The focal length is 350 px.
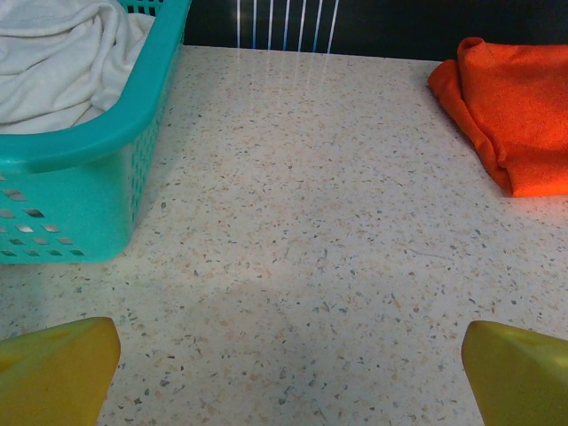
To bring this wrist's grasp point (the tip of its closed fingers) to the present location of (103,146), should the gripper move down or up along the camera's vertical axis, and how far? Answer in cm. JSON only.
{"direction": "up", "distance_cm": 5.4}

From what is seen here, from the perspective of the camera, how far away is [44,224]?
14.3cm

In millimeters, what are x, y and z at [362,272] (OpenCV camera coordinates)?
(46, 36, 203)

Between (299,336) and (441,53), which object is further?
(441,53)

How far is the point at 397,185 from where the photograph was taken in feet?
0.845

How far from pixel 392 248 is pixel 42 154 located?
18.7 centimetres

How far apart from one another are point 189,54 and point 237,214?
23.6cm

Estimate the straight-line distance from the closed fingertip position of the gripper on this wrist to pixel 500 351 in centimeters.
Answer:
5.0

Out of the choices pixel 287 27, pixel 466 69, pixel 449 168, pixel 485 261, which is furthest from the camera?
pixel 287 27

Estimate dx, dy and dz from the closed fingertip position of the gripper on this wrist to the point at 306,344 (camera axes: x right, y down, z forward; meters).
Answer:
(0.010, 0.032, 0.078)

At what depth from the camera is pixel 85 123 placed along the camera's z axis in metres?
0.105

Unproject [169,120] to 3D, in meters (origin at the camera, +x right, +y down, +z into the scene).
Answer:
(-0.096, -0.077, 0.287)

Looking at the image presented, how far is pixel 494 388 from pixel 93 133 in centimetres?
12.6

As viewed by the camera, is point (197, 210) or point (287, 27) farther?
point (287, 27)

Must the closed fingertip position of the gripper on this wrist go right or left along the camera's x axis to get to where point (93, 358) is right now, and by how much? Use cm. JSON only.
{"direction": "left", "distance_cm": 4.8}

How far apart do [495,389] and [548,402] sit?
0.016 meters

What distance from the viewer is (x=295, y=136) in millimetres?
288

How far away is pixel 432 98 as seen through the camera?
1.161ft

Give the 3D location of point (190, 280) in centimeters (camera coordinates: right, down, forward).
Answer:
(-5.1, 3.7, 18.9)

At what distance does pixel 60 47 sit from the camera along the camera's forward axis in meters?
0.258

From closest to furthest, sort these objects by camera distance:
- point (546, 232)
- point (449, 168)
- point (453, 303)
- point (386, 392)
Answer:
point (386, 392), point (453, 303), point (546, 232), point (449, 168)

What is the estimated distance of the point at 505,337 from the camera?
3.04 inches

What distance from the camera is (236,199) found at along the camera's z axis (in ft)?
0.765

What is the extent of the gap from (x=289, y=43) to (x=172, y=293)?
344mm

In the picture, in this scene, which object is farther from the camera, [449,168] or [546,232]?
[449,168]

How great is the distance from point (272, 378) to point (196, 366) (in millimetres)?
36

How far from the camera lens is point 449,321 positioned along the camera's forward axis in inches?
7.35
